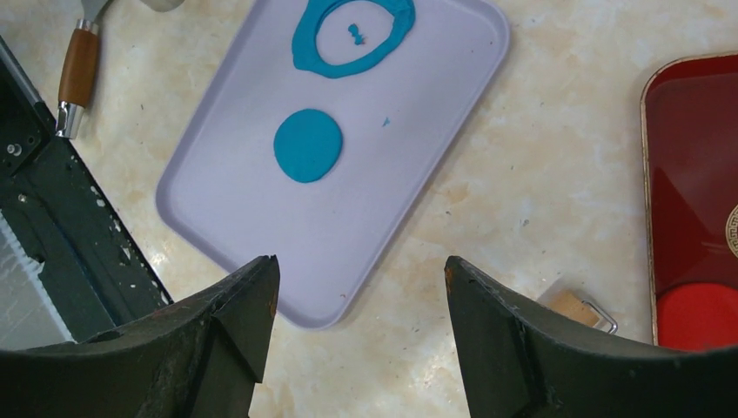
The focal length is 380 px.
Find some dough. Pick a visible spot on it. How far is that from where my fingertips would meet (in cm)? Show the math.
Where the fingertips would meet: pixel (359, 263), depth ≈ 14.9 cm
Dough: pixel (308, 138), depth ≈ 33.1 cm
Forward = object depth − fingertip depth = 33.1 − 14.9 = 18.2 cm
Right of the fingertips ≈ -4.9 cm
Down from the fingertips ≈ -8.4 cm
Distance = √(forward² + right² + down²) = √(18.2² + (-4.9)² + (-8.4)²) = 20.6 cm
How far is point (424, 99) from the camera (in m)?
0.31
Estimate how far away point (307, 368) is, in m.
0.34
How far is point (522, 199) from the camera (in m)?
0.29
